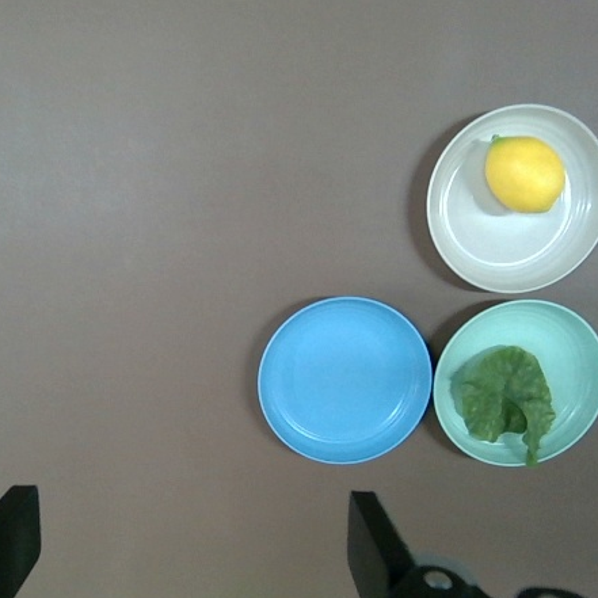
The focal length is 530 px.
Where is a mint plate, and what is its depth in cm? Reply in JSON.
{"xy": [578, 351], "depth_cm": 59.5}
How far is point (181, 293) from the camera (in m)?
0.60
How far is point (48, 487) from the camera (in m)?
0.65
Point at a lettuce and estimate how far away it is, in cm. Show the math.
Location: (505, 395)
Endpoints: (456, 372), (553, 419)
Apparent size = sqrt((553 - 456)^2 + (419 - 372)^2) = 108 px
Actual size ≈ 12.4 cm
Distance = focal length * actual size / apparent size = 530 * 12.4 / 108 = 60.9 cm
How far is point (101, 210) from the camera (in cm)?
59.0
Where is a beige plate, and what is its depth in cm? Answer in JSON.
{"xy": [469, 244], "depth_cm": 57.9}
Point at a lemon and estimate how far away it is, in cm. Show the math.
Location: (524, 171)
Endpoints: (524, 136), (524, 212)
Apparent size = 212 - 136 = 76 px
Actual size ≈ 7.5 cm
Distance = focal length * actual size / apparent size = 530 * 7.5 / 76 = 52.3 cm
